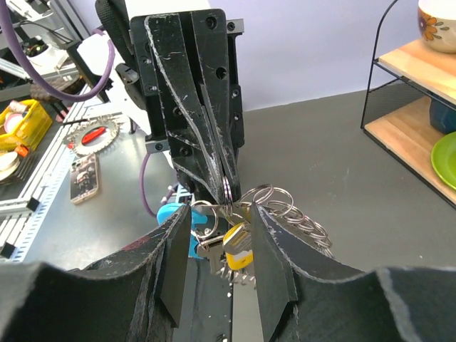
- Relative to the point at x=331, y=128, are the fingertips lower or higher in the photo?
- In the photo, the fingertips appear lower than the point at x=331, y=128.
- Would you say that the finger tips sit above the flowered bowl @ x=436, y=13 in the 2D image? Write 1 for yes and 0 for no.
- 0.
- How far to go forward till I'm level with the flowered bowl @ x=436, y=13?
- Around 0.327 metres forward.
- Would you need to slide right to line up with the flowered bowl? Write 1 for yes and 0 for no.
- 1
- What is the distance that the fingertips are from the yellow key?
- About 0.054 metres from the yellow key.
